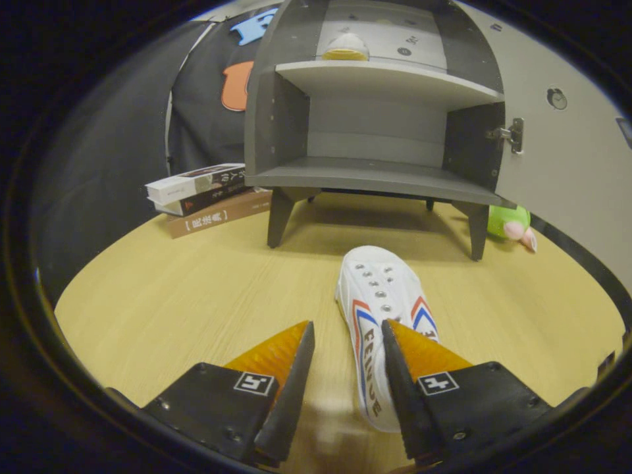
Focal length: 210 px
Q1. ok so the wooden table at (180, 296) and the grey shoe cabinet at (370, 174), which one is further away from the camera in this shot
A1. the grey shoe cabinet

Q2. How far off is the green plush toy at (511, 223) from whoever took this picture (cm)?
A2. 30.5 cm

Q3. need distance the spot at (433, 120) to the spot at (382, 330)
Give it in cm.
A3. 54.5 cm

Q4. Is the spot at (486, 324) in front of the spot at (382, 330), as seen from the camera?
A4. no

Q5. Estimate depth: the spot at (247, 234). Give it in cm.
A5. 37.4 cm

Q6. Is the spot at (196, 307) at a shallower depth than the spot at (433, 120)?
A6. yes

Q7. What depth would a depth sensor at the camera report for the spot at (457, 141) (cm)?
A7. 34.8 cm

